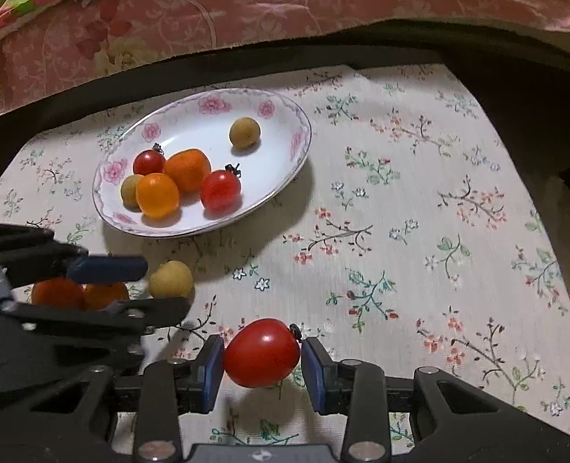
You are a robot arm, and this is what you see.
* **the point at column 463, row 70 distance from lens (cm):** 33.6
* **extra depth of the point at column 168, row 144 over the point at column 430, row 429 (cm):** 25.0
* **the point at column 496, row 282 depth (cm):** 19.4
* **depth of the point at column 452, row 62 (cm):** 33.1
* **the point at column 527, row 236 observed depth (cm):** 21.1
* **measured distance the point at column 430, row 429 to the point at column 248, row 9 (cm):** 37.0
